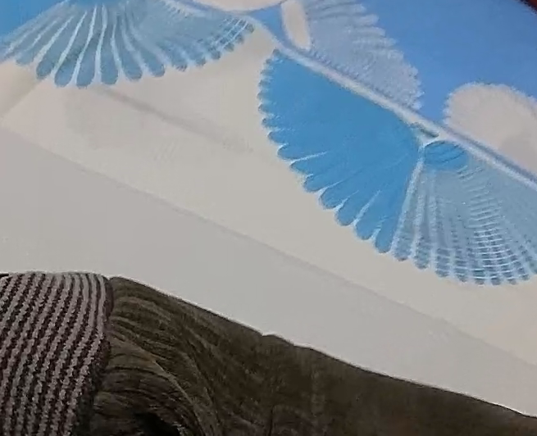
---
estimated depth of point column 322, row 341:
0.311 m
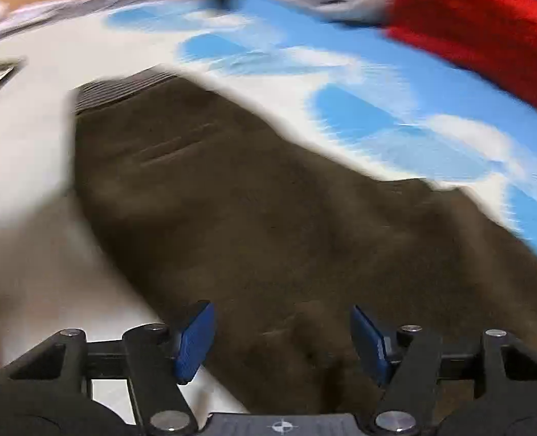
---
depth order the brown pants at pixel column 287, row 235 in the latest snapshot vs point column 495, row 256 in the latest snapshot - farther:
the brown pants at pixel column 287, row 235 in the latest snapshot
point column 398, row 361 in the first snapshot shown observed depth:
0.319 m
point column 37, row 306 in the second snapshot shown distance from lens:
0.220 m
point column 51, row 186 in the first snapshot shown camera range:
0.316 m
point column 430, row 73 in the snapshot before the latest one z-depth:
0.538 m
